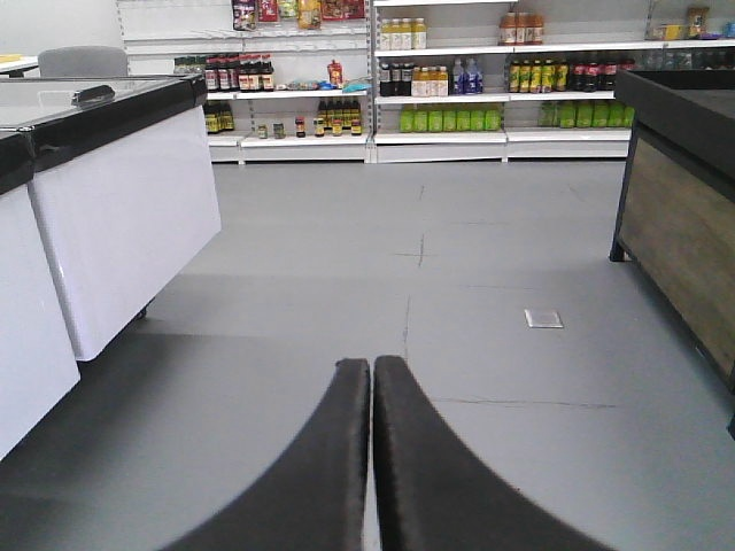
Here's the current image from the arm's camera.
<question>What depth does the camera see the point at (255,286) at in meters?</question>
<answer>2.29</answer>
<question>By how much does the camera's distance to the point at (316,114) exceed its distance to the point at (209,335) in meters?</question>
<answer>2.25</answer>
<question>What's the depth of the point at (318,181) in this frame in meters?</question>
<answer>3.57</answer>
